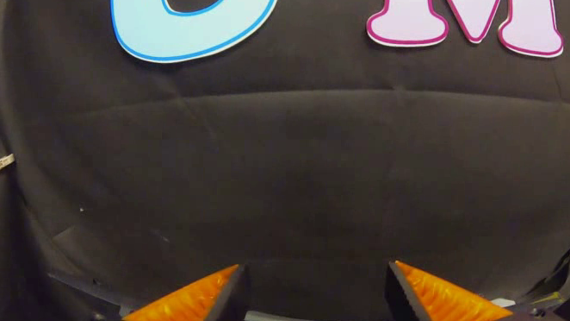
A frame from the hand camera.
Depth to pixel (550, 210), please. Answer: Roughly 416 millimeters from the viewpoint.
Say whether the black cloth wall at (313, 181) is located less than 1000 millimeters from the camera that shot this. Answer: Yep
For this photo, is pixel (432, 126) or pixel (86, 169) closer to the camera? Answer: Pixel (432, 126) is nearer the lens.
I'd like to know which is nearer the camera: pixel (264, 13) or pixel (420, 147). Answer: That would be pixel (264, 13).
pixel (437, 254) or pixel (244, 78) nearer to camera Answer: I'd say pixel (244, 78).
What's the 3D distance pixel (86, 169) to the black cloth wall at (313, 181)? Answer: Somewhere around 495 millimeters.
